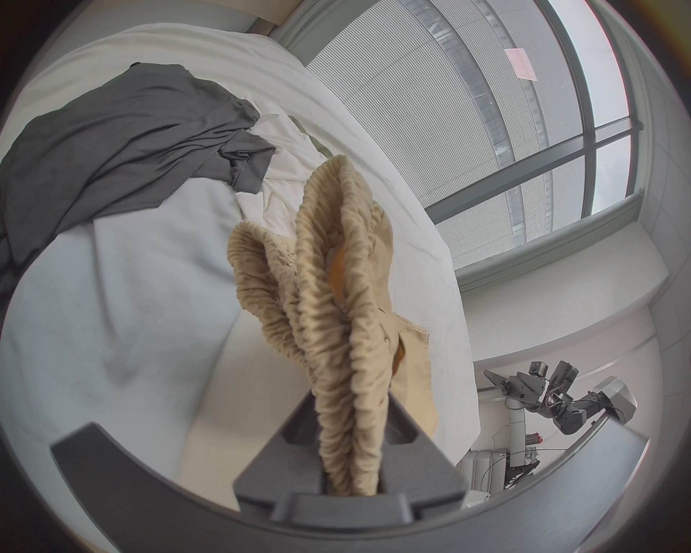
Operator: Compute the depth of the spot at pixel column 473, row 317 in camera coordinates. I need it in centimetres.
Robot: ~172.5 cm
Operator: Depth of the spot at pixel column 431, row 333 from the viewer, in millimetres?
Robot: ~493 mm
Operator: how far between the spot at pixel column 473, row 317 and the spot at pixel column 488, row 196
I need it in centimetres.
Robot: ~124.7 cm
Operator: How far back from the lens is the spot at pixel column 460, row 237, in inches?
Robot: ~58.8 in
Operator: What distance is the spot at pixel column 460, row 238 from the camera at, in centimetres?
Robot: ~150.5 cm
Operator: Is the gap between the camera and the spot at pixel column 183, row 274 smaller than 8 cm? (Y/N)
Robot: N
